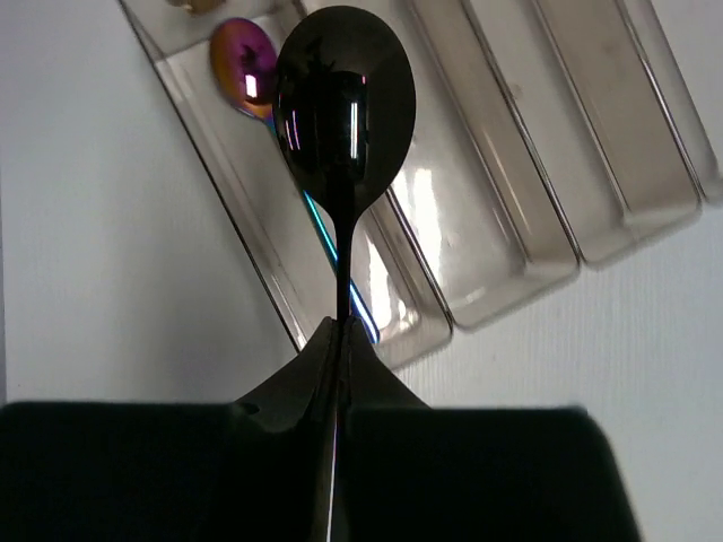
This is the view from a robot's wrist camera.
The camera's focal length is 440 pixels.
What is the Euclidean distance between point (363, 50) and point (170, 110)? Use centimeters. 20.2 cm
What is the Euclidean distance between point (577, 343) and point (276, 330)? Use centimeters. 20.5 cm
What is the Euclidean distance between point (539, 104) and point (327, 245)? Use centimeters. 17.1 cm
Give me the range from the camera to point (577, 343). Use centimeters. 30.3 cm
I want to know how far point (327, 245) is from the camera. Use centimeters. 28.4 cm
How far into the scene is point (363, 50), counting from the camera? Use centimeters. 11.7 cm
